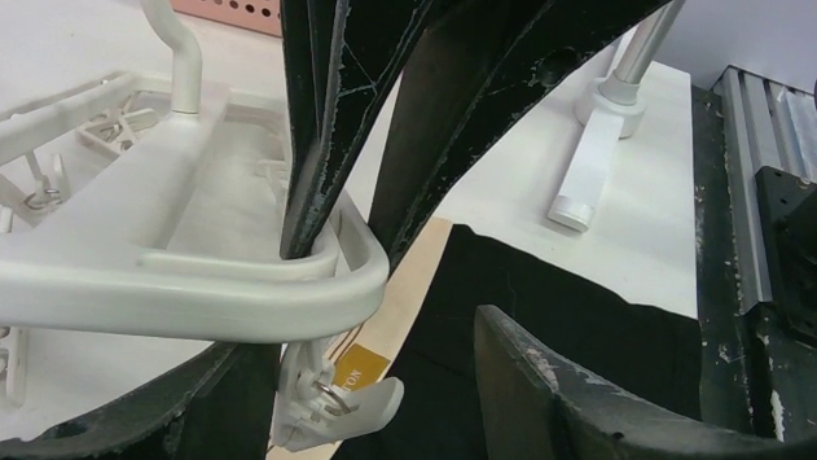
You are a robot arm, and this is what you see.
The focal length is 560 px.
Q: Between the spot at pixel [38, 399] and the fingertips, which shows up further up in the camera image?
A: The fingertips are further up in the camera image.
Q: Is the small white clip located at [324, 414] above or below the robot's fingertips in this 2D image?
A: In the 2D image, the small white clip located at [324, 414] is below the robot's fingertips.
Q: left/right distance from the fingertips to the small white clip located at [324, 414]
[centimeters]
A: Best guess: 1.4 centimeters to the left.
